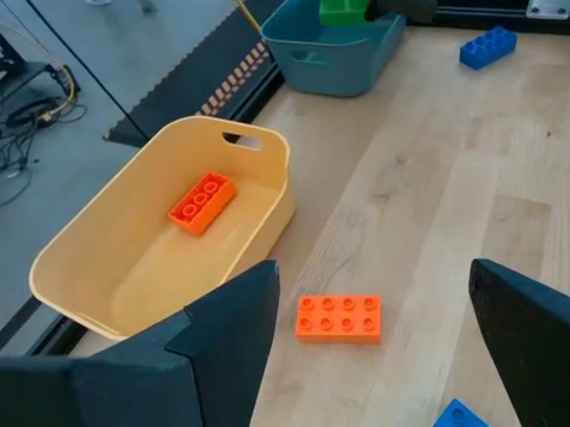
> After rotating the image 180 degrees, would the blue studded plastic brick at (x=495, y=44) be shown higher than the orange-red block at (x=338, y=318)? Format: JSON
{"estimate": "no"}
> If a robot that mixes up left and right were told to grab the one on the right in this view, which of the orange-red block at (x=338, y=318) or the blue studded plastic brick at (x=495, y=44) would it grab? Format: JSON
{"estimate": "the orange-red block"}
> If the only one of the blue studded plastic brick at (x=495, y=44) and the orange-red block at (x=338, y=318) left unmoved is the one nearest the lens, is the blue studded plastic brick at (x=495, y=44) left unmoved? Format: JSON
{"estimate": "no"}
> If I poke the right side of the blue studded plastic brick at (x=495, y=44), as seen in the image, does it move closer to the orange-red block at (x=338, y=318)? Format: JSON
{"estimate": "yes"}
